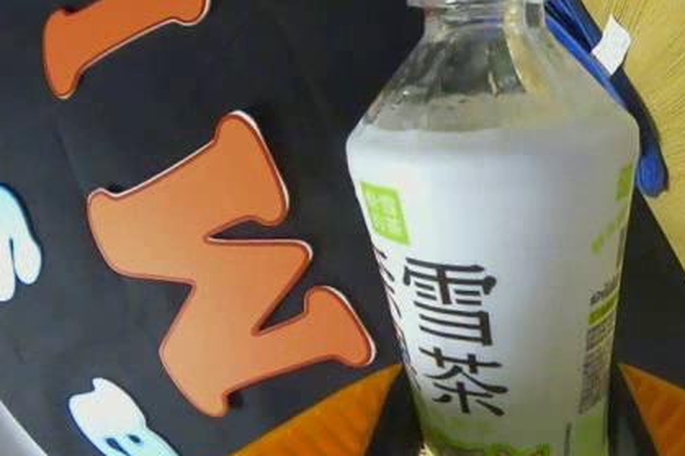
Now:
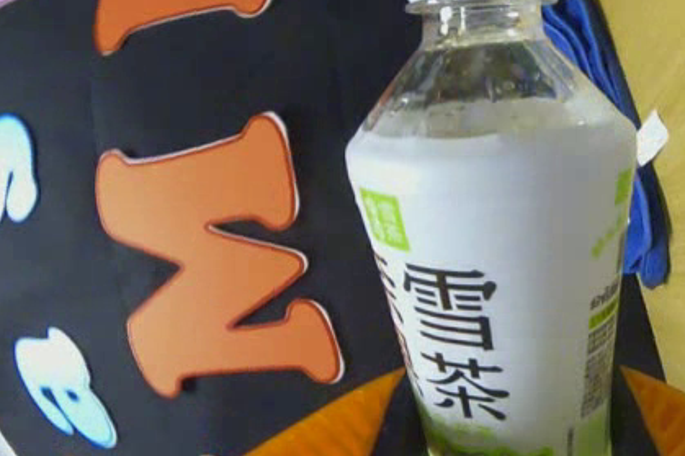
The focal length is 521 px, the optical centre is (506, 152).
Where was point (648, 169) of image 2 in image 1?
[619, 76]
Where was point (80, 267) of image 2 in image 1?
[102, 311]
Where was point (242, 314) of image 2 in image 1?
[263, 316]
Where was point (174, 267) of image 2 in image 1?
[186, 287]
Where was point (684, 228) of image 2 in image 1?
[669, 126]
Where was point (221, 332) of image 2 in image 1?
[248, 339]
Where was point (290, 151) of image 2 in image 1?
[265, 144]
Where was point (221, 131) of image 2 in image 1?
[194, 142]
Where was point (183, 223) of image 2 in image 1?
[183, 241]
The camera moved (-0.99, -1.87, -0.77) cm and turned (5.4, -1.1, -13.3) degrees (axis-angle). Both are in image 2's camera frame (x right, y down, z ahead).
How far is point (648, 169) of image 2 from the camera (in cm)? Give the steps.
In image 1: (619, 76)
Lens distortion: too large to triangulate
Depth by eye ≈ 43.1 cm
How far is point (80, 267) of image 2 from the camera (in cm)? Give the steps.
In image 1: (102, 311)
Lens distortion: too large to triangulate
Depth by eye ≈ 53.7 cm
